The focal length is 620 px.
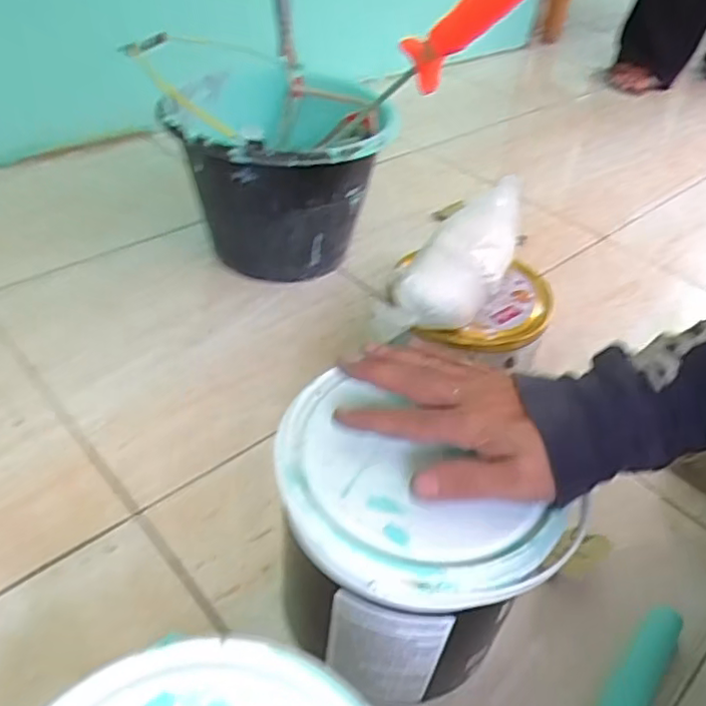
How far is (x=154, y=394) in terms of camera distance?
65.9 cm

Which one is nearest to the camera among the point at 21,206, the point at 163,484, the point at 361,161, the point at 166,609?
the point at 166,609

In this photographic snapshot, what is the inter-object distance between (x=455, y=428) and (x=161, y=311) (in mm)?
504

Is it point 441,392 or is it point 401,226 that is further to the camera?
point 401,226

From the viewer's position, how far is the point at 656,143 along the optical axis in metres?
1.404

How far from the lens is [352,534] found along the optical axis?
1.108 feet

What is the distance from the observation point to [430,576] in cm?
32.4

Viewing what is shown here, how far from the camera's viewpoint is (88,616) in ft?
1.581

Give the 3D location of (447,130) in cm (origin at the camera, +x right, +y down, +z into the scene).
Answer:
(19.4, -45.6, 127.9)

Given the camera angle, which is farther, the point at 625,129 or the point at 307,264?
the point at 625,129

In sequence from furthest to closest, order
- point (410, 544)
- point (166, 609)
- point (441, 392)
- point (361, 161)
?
point (361, 161) → point (166, 609) → point (441, 392) → point (410, 544)

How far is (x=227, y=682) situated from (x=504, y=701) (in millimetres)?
271

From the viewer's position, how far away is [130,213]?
994 mm

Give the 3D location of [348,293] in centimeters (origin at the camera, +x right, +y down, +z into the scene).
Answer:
(-0.6, -7.9, 82.4)

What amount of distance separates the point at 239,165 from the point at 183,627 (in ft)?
1.531

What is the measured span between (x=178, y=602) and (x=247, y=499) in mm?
104

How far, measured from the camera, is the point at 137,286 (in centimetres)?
79.2

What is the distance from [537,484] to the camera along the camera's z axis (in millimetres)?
337

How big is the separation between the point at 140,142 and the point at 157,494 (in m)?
0.768

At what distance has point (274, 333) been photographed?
2.467 feet

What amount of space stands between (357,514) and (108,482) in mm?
320

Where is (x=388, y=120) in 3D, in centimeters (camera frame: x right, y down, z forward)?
(4.4, -28.5, 76.4)

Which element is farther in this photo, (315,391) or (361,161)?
(361,161)
